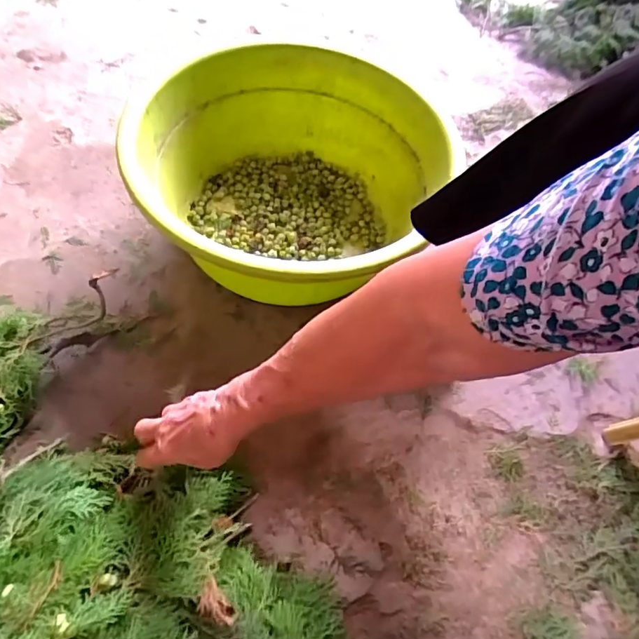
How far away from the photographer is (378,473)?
0.625 metres

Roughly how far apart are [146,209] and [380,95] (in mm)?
426

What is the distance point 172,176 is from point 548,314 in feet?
2.079

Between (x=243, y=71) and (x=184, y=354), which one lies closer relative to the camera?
(x=184, y=354)

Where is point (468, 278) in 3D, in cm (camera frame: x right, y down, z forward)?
(8.1, -2.3, 26.1)

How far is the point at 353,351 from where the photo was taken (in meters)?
0.313

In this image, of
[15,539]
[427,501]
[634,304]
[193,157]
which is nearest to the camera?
[634,304]

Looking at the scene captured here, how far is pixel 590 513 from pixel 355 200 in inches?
22.21

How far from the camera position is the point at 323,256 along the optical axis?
751 mm

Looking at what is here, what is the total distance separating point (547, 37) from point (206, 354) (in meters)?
1.116

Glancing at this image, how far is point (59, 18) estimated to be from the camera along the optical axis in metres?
1.019

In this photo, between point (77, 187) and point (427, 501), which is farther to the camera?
point (77, 187)

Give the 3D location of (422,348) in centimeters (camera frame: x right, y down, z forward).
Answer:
(6.4, 1.7, 29.8)

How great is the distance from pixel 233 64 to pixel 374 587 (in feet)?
2.406

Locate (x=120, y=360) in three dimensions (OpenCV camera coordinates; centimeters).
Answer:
(-26.5, 5.4, 62.8)

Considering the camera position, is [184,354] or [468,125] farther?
[468,125]

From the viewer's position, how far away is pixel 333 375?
330 millimetres

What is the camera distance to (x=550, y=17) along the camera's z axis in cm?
116.5

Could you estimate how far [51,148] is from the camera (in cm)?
80.2

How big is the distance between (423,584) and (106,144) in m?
0.834

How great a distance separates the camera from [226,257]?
0.510m

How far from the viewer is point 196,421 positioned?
415 mm

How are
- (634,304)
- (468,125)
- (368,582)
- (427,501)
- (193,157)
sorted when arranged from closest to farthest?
1. (634,304)
2. (368,582)
3. (427,501)
4. (193,157)
5. (468,125)
